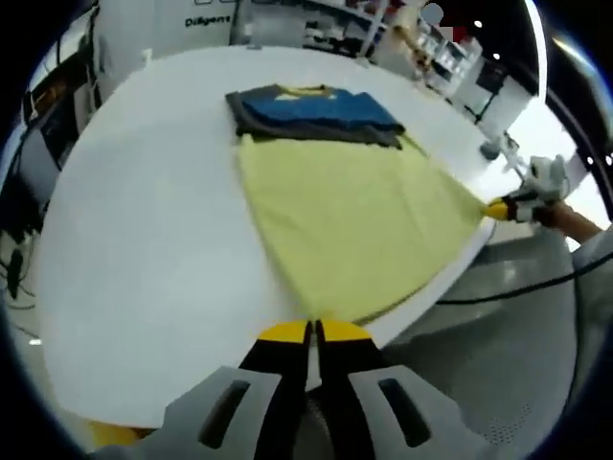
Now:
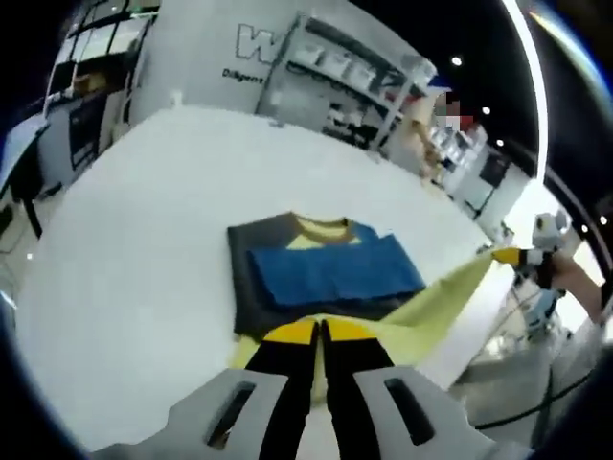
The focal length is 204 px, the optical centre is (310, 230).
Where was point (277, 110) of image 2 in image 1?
[251, 39]
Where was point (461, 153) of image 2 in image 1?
[455, 62]
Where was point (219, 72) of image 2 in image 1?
[182, 24]
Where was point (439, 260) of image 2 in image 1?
[440, 145]
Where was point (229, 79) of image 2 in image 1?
[194, 26]
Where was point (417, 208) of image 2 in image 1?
[411, 103]
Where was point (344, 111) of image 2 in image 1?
[322, 28]
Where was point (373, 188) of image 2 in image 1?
[363, 84]
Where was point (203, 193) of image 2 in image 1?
[194, 107]
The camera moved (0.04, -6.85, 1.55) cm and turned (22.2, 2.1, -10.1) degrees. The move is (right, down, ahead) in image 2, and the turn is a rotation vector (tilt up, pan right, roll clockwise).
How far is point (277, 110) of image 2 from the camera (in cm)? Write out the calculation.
In image 1: (251, 39)
Lens distortion: too large to triangulate
Estimated depth ≈ 160.8 cm
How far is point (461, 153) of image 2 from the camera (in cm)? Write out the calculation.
In image 1: (455, 62)
Lens distortion: too large to triangulate
Estimated depth ≈ 315.0 cm
